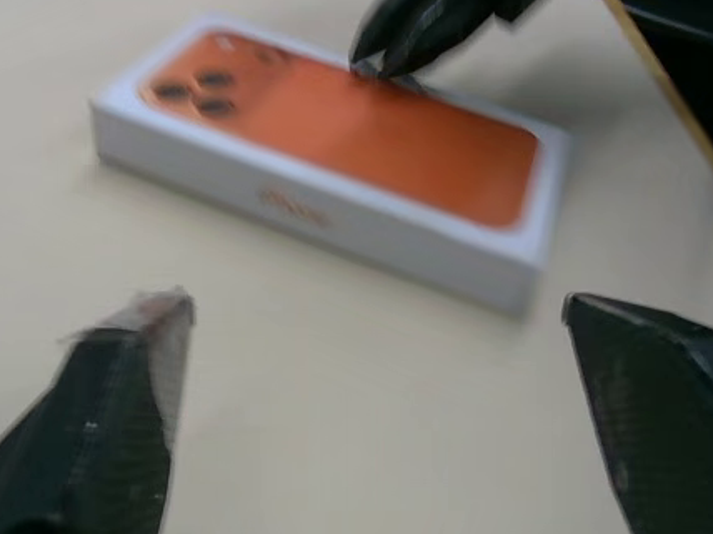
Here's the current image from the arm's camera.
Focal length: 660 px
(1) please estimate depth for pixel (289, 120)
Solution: Around 25.8 centimeters.
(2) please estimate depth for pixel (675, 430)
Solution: Around 7.5 centimeters.
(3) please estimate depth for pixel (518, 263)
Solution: Around 23.5 centimeters.
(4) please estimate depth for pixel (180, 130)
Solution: Around 24.2 centimeters.
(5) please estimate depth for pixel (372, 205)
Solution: Around 23.6 centimeters.
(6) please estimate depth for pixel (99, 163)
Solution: Around 24.1 centimeters.
